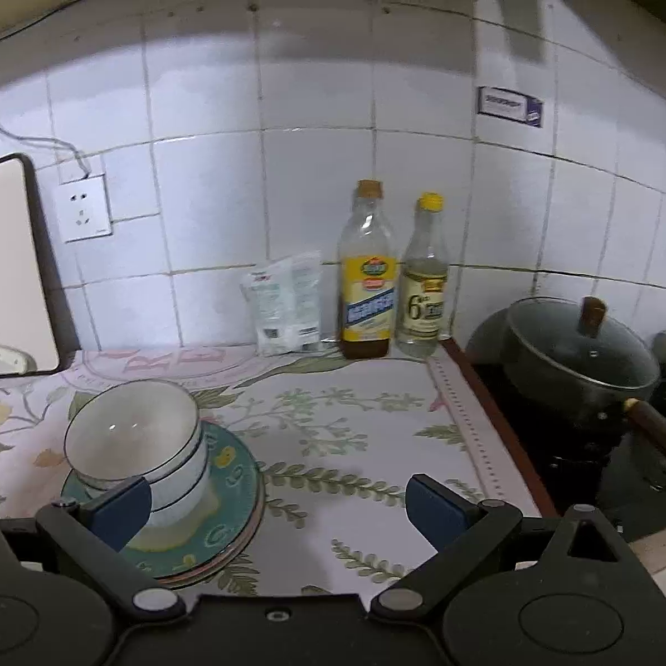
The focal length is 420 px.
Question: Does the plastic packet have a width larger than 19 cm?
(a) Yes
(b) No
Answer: (b) No

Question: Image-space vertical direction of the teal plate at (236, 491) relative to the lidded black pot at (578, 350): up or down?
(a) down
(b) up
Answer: (a) down

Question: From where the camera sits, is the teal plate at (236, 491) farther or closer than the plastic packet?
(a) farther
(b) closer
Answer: (b) closer

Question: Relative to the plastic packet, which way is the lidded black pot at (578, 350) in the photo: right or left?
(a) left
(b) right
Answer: (b) right

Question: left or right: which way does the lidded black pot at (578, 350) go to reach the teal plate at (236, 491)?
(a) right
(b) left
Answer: (b) left

